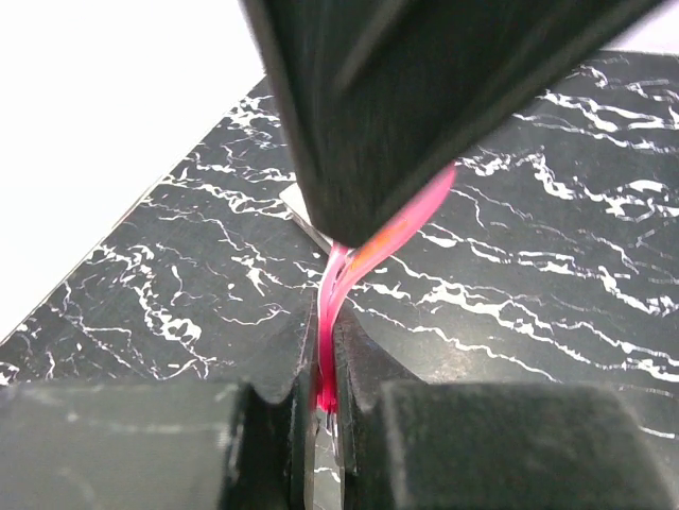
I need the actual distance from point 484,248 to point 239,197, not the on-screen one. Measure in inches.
10.9
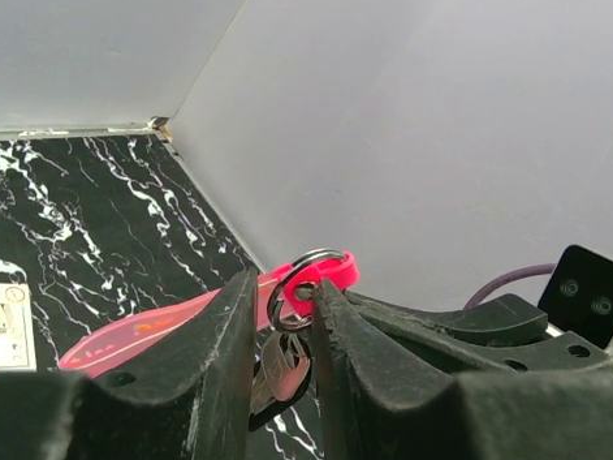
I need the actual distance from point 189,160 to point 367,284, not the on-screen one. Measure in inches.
14.1
